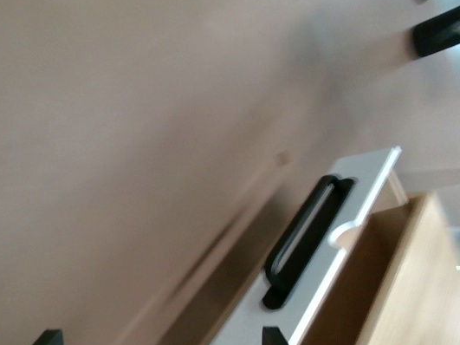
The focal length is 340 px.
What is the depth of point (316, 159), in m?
0.652
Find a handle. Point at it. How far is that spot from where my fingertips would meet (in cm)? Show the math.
Where the fingertips would meet: at (164, 334), depth ≈ 16.4 cm
Handle: at (306, 241), depth ≈ 36.0 cm
Forward = object depth - fingertip depth = 36.0 - 16.4 = 19.6 cm
Right of the fingertips ≈ 14.0 cm
Down from the fingertips ≈ -2.6 cm
Straight-line distance = √(forward² + right² + down²) = √(19.6² + 14.0² + (-2.6)²) = 24.2 cm
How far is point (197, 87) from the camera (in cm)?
48.8
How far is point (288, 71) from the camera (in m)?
0.623
